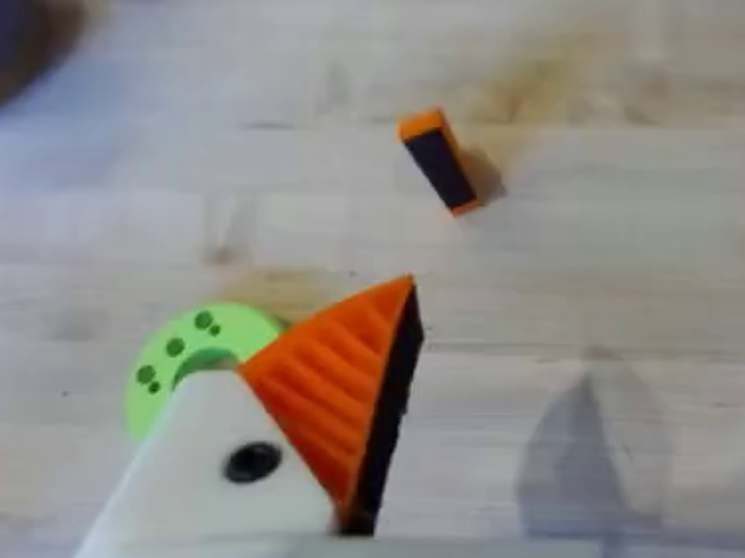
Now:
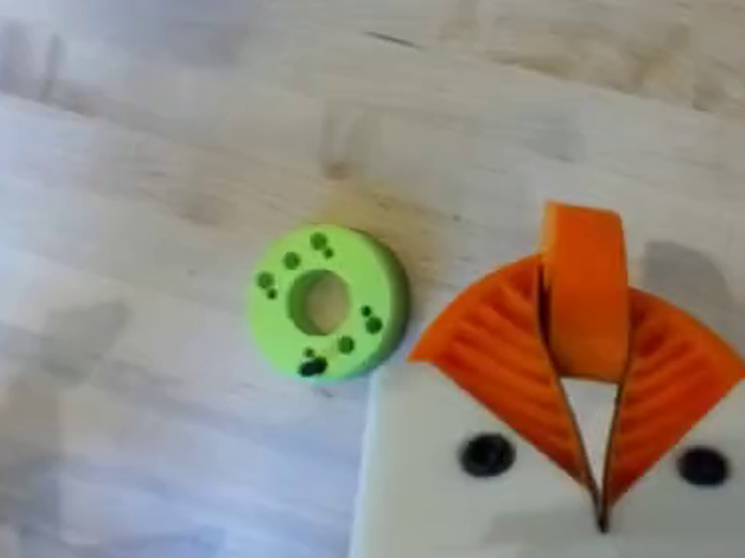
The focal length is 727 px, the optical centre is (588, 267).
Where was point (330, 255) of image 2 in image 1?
[217, 331]
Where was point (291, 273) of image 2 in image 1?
[174, 360]
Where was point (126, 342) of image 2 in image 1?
out of view
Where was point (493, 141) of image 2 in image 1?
[380, 194]
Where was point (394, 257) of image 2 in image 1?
[289, 324]
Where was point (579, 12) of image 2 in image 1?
[446, 68]
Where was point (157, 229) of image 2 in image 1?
[27, 355]
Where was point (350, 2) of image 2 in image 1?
[225, 103]
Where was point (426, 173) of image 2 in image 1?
[315, 237]
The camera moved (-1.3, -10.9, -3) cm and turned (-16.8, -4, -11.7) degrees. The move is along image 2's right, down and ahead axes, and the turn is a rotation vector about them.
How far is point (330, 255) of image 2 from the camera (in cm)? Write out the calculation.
In image 1: (217, 331)
Lens distortion: small
Corrected for the turn = (217, 331) rotated by (16.8, 4, 11.7) degrees = (285, 46)
Disparity in y = 46 - 255 = -209 px
Pixels from centre = 46 - 267 = -221 px
Depth = (focal length * move down - pixels from centre * move ahead) / disparity = (727 * (-10.9) - (-221) * (-3)) / (-209) = (-7924.3 - 663) / (-209) = -8587.3 / (-209) = 41.1 cm
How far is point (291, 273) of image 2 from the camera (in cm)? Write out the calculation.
In image 1: (174, 360)
Lens distortion: small
Corrected for the turn = (174, 360) rotated by (16.8, 4, 11.7) degrees = (242, 67)
Disparity in y = 67 - 273 = -206 px
Pixels from centre = 67 - 267 = -200 px
Depth = (focal length * move down - pixels from centre * move ahead) / disparity = (727 * (-10.9) - (-200) * (-3)) / (-206) = (-7924.3 - 600) / (-206) = -8524.3 / (-206) = 41.4 cm
